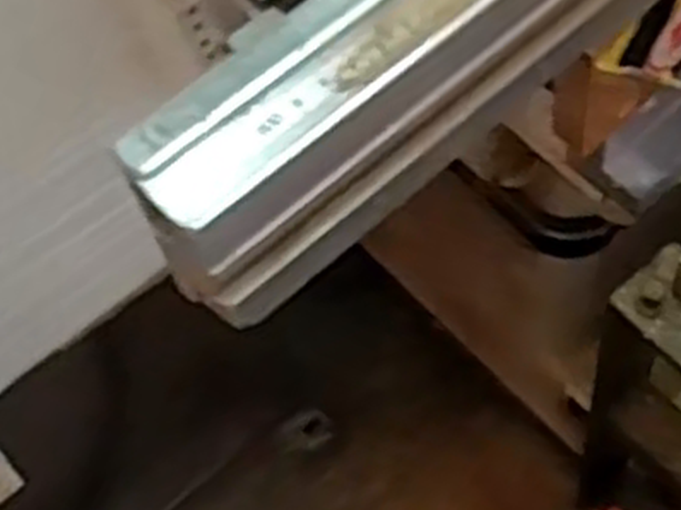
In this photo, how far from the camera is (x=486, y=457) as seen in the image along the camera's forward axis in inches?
61.14

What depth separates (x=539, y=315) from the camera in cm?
132.6

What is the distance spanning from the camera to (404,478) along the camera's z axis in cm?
157.7

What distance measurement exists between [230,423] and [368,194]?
123.0cm

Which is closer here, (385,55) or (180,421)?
(385,55)

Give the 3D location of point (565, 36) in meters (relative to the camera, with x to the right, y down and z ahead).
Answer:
(0.076, -0.074, 0.380)

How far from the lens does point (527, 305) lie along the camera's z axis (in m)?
1.330

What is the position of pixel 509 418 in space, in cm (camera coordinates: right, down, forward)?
(23.1, 22.3, 156.2)

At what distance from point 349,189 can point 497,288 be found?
1.010 metres

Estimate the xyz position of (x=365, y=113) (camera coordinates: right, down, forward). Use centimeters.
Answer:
(0.7, -4.1, 33.0)

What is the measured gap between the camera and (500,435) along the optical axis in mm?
1558

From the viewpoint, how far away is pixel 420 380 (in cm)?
158.5

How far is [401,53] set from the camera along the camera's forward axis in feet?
1.070

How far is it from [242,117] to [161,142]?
0.073 feet

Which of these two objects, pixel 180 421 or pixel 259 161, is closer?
pixel 259 161

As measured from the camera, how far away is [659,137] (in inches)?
23.00

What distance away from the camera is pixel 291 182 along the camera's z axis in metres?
0.329

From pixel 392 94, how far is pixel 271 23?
0.040 metres

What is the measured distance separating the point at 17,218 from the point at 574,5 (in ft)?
1.709
